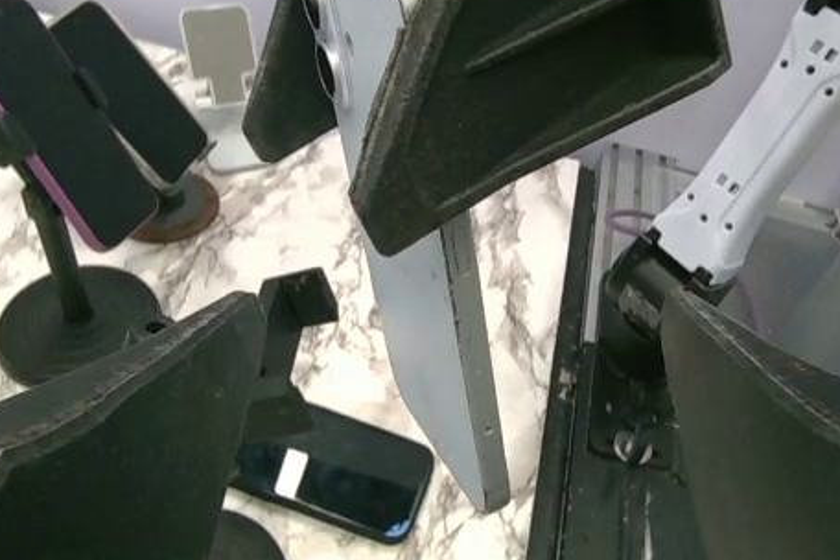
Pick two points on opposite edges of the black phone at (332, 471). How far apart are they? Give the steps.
True span ≈ 7.3 cm
Edge pixels: (315, 519), (352, 418)
Span in pixels = √((352 − 315)² + (519 − 418)²) = 108 px
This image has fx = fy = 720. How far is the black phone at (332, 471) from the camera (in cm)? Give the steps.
Depth = focal length × true span / span in pixels = 720 × 7.3 / 108 = 48.7 cm
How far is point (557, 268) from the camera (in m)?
0.708
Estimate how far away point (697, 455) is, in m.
0.123
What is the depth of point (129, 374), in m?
0.099
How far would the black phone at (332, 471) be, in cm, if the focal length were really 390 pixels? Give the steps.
Depth = focal length × true span / span in pixels = 390 × 7.3 / 108 = 26.4 cm
